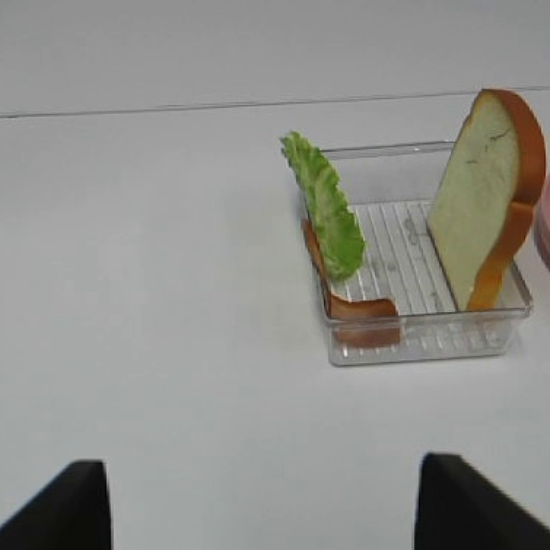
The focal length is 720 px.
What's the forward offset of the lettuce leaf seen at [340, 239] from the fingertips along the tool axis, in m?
The axial distance from the jaws to the lettuce leaf seen at [340, 239] is 0.410 meters.
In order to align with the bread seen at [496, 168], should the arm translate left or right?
From the hand's current position, the bread seen at [496, 168] is to the right.
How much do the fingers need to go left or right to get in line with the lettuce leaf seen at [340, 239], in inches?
To line the gripper up with the lettuce leaf seen at [340, 239], it needs to move 2.6 inches to the right.
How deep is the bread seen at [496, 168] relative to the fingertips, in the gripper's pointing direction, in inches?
Along the tool axis, the bread seen at [496, 168] sits beyond the tool tip by 14.2 inches.
